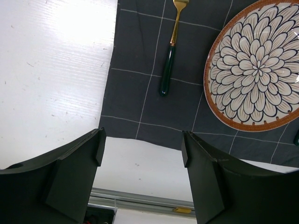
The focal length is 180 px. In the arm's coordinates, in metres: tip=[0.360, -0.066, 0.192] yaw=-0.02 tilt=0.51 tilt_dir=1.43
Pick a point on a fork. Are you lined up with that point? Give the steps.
Fork: at (169, 55)
Where the gripper would land: (139, 85)
Error right in the image ≈ 0.047 m
Error up in the image ≈ 0.050 m
Image right, in the arm's axes = (cos(yaw), sin(yaw)) = (cos(-0.02), sin(-0.02)) = (1.000, -0.020)
Image up, in the arm's axes = (-sin(yaw), cos(yaw)) = (0.020, 1.000)
Move = error right × image right + error up × image up = 0.047 × (1.000, -0.020) + 0.050 × (0.020, 1.000) = (0.048, 0.049) m
Target = tip + move = (0.360, -0.066) + (0.048, 0.049) = (0.408, -0.017) m
Length of the move = √(0.048² + 0.049²) = 0.069 m
Lined up (within 0.02 m)? 0.069 ≥ 0.02, so no
